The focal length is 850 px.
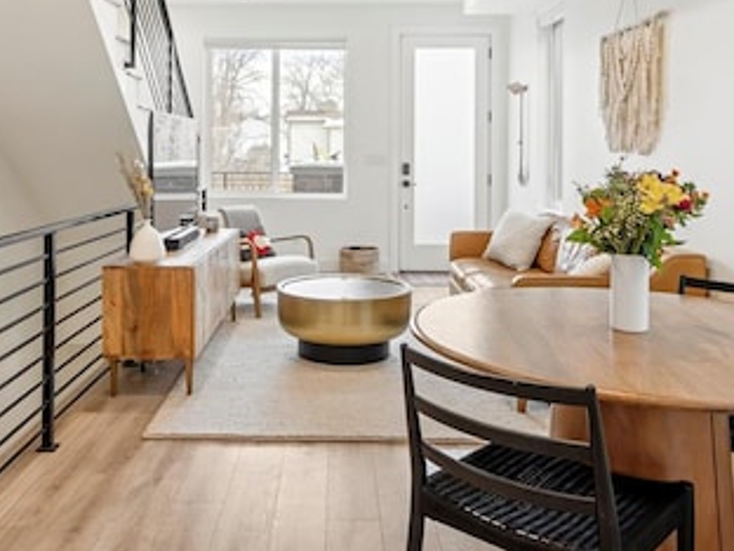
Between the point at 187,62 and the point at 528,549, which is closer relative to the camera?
the point at 528,549

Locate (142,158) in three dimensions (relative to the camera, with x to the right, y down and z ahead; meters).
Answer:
(-1.32, -0.68, 4.89)

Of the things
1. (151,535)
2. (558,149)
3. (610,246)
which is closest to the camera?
(610,246)

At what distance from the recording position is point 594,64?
5687 mm

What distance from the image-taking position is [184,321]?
391 centimetres

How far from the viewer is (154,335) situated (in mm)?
3916

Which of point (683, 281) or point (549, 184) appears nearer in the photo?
point (683, 281)

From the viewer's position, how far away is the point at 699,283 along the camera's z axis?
2.81 m

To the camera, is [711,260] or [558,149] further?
[558,149]

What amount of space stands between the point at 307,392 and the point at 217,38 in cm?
501

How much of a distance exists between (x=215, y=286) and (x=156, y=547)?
2.30 metres

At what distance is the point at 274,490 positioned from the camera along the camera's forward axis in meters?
2.95

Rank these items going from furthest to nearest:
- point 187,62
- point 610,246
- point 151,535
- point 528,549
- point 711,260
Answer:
point 187,62
point 711,260
point 151,535
point 610,246
point 528,549

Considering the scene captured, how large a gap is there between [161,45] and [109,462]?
131 inches

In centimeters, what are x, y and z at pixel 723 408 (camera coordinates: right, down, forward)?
(61, 23, 151)

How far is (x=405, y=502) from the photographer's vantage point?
2.88 m

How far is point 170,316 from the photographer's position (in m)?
3.91

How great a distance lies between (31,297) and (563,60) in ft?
14.0

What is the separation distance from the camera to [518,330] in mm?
2096

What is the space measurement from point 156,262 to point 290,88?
4629mm

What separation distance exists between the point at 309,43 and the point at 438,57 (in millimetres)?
1265

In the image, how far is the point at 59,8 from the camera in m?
4.07

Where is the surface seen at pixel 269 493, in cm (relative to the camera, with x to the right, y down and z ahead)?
(-34, 75, 293)
